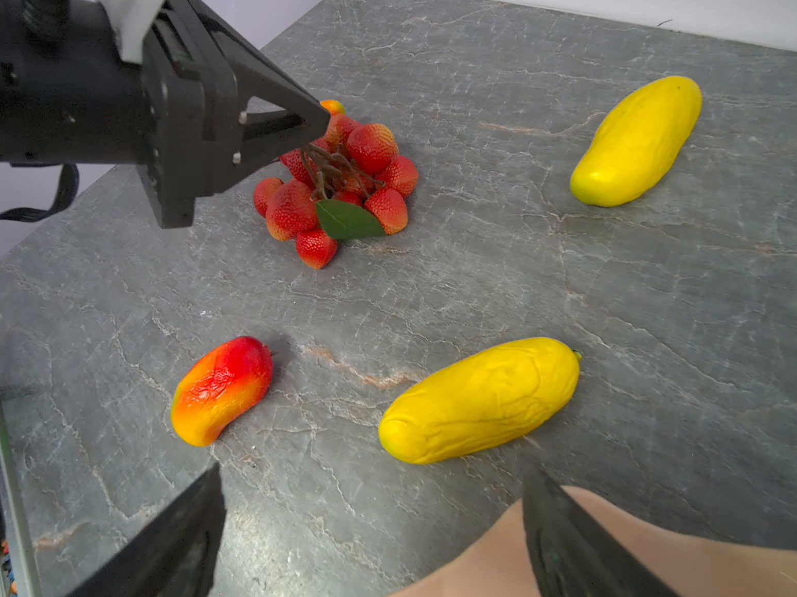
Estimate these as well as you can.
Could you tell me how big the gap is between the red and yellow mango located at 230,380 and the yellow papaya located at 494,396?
3.7 inches.
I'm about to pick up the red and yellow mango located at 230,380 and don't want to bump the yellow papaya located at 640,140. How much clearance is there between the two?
9.9 inches.
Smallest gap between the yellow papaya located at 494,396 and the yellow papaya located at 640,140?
4.6 inches.
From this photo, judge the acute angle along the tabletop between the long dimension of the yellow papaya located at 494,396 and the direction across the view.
21 deg.
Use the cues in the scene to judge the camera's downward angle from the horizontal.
60 deg.
